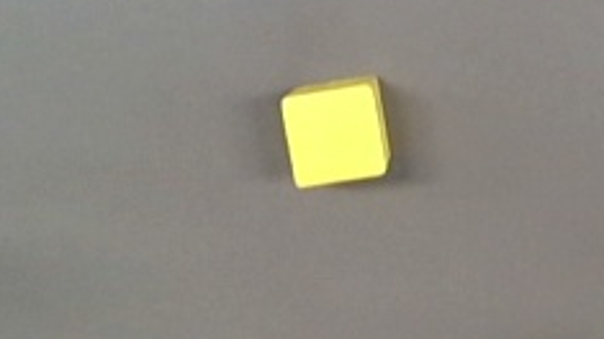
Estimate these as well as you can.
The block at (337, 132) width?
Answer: 56 mm
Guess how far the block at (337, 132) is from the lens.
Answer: 526 mm
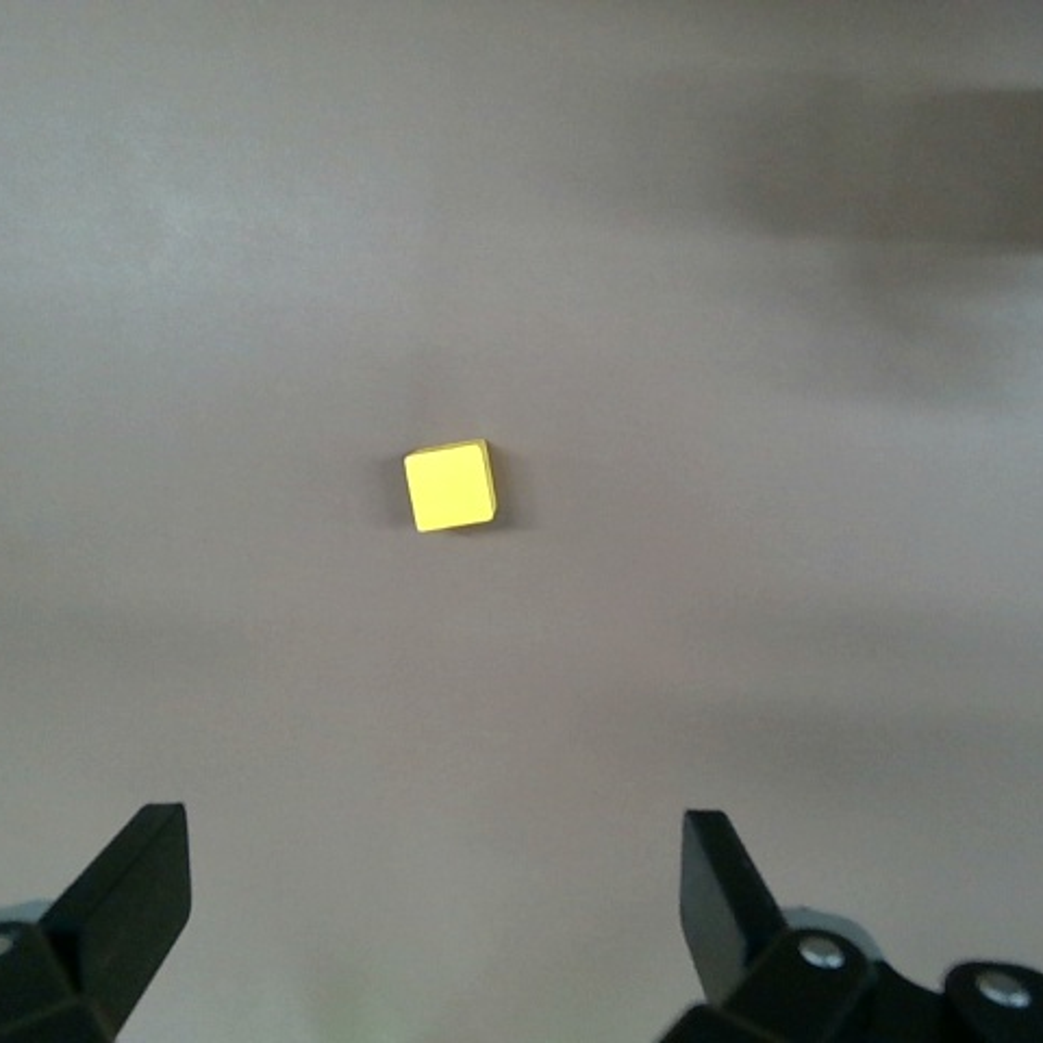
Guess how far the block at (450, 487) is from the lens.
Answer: 530 mm
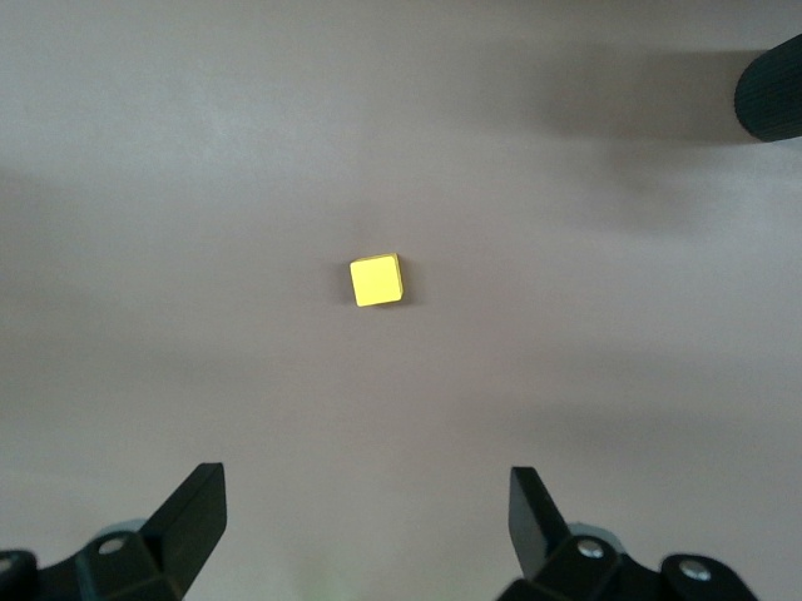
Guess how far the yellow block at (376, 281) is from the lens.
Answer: 530 mm
